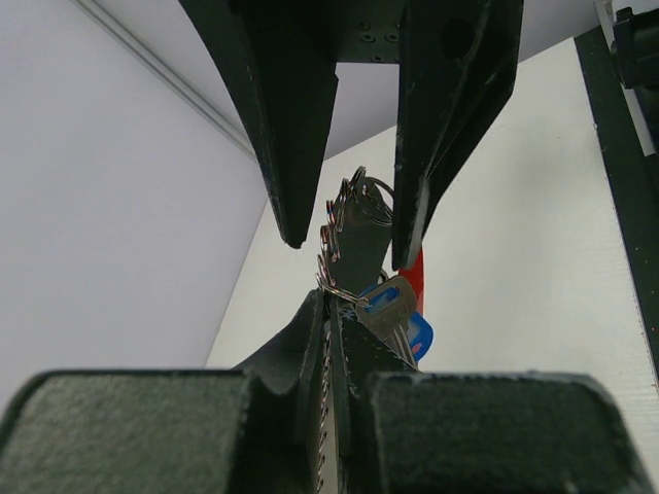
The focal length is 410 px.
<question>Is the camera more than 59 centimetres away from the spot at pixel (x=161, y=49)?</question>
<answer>yep</answer>
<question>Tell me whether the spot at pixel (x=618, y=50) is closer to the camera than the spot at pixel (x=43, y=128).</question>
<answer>yep</answer>
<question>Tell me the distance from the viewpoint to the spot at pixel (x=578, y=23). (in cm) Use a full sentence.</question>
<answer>Judging by eye, the spot at pixel (x=578, y=23) is 62.8 centimetres from the camera.</answer>
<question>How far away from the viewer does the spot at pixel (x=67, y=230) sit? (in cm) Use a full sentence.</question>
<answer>The spot at pixel (x=67, y=230) has a depth from the camera of 64.9 centimetres.</answer>
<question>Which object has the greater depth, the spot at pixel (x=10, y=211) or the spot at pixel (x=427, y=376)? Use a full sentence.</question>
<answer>Of the spot at pixel (x=10, y=211) and the spot at pixel (x=427, y=376), the more remote from the camera is the spot at pixel (x=10, y=211).</answer>
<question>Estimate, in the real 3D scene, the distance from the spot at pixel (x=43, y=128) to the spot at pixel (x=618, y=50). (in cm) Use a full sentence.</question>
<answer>Measured in 3D, the distance from the spot at pixel (x=43, y=128) to the spot at pixel (x=618, y=50) is 79.3 centimetres.</answer>
